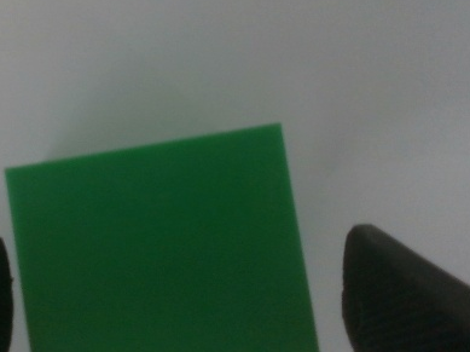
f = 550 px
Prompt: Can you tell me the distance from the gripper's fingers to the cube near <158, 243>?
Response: 17 mm.

